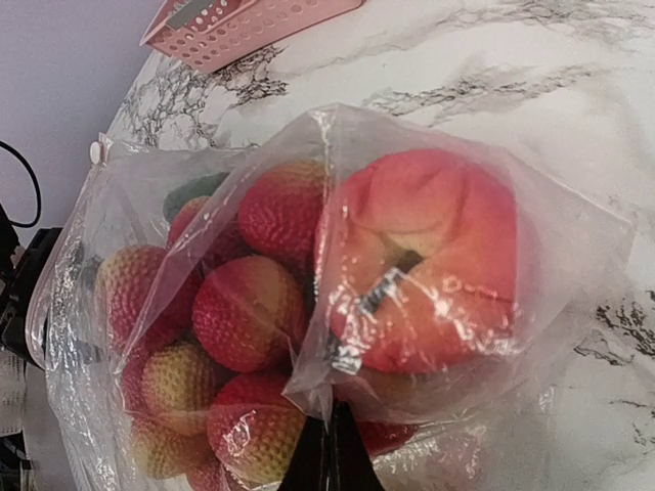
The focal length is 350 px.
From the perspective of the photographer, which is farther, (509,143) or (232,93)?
(232,93)

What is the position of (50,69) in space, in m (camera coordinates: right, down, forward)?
(-0.553, -0.358, 0.519)

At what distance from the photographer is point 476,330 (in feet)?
0.25

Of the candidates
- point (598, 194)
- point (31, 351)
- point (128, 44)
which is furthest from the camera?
point (128, 44)

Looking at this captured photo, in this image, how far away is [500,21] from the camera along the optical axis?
0.472 ft

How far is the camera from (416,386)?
0.272 ft

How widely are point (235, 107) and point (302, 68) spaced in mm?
72

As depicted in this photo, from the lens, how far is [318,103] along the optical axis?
21.0 centimetres

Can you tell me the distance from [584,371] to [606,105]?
0.10 m

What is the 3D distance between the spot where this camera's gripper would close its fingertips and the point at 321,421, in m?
0.01

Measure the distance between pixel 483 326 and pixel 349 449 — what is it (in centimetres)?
4.2

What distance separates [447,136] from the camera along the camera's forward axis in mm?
146

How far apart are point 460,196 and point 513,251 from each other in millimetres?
19

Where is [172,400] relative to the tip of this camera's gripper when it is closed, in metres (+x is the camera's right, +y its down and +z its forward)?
(-0.052, 0.003, 0.012)

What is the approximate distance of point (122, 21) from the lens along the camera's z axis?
22.90 inches

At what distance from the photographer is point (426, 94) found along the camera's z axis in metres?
0.16

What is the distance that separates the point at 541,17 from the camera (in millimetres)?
129

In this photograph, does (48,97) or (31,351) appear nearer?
(31,351)

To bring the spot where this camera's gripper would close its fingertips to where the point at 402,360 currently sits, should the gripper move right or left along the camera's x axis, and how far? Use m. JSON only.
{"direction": "right", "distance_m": 0.019}

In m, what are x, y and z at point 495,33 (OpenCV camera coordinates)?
(0.091, -0.108, 0.144)

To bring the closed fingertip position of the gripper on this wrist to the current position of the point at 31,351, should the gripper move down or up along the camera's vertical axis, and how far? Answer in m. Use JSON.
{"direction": "down", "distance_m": 0.023}

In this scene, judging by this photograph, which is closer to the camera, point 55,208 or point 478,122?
point 478,122

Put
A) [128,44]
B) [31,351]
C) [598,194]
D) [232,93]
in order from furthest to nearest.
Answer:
[128,44] > [232,93] > [31,351] > [598,194]

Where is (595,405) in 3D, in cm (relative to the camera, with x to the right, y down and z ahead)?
(9.2, 5.4, 8.4)

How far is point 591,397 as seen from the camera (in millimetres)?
86

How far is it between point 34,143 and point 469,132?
2.614 feet

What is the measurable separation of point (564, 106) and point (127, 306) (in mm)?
195
